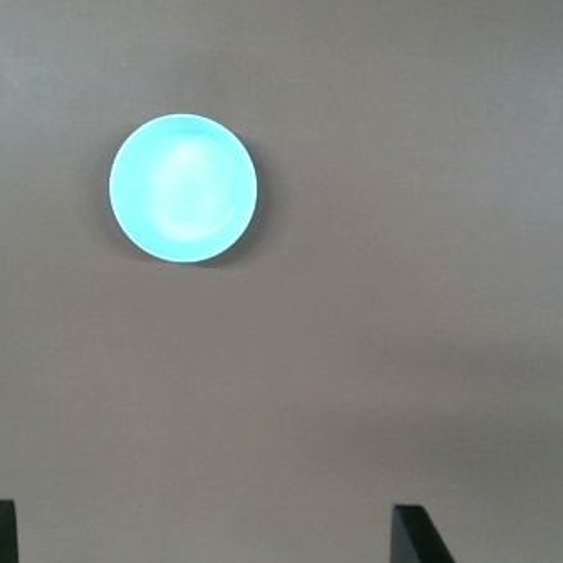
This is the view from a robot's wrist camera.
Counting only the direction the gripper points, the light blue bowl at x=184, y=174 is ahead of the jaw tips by 16.1 in.
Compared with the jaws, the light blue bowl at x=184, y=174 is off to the left.
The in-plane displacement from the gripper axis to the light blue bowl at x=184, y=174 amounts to 1.7 in to the left and 4.3 in up.
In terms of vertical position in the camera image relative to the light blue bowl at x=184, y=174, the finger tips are further down.
